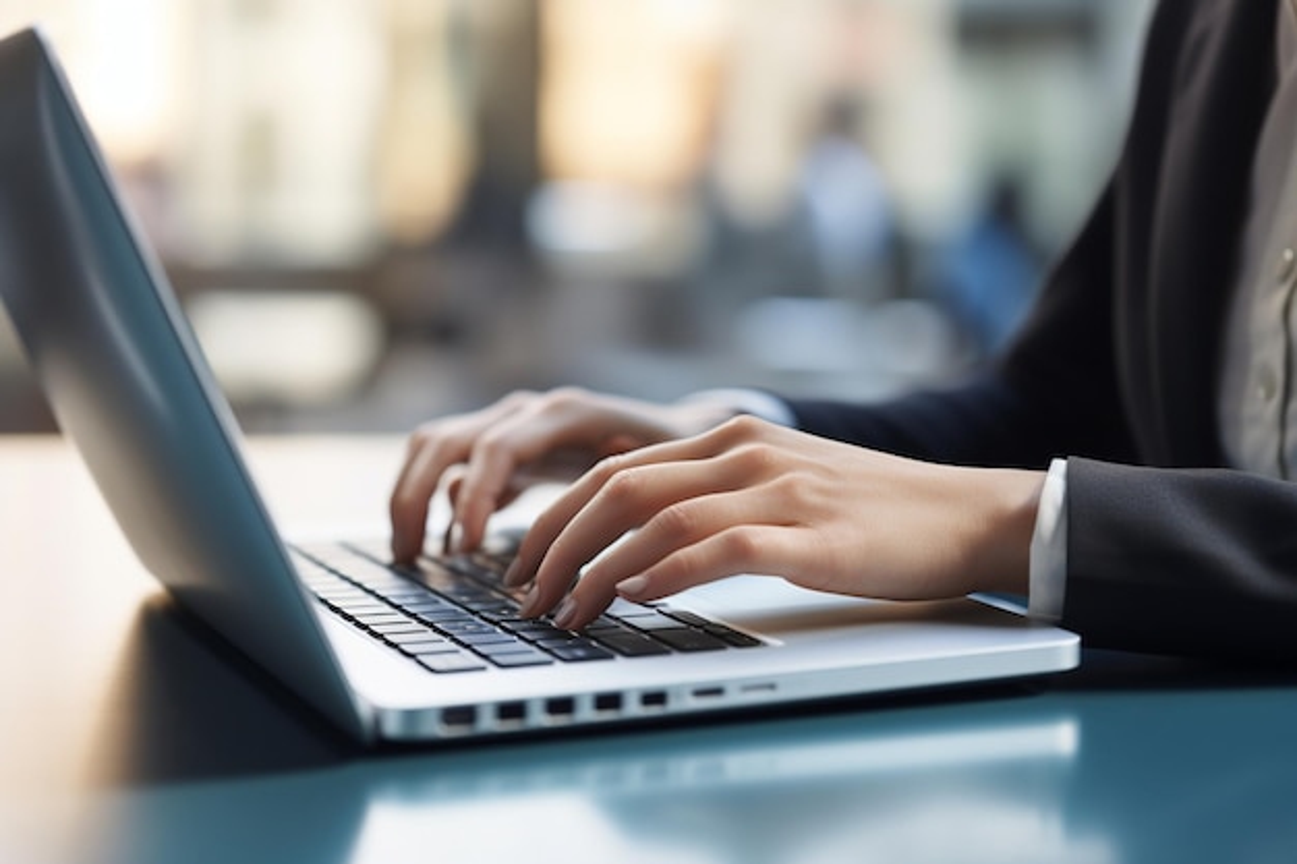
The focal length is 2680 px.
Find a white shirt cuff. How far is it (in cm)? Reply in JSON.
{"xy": [1049, 548], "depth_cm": 95.5}
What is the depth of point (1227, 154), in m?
1.303
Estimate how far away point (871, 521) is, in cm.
94.2
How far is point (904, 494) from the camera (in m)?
0.957
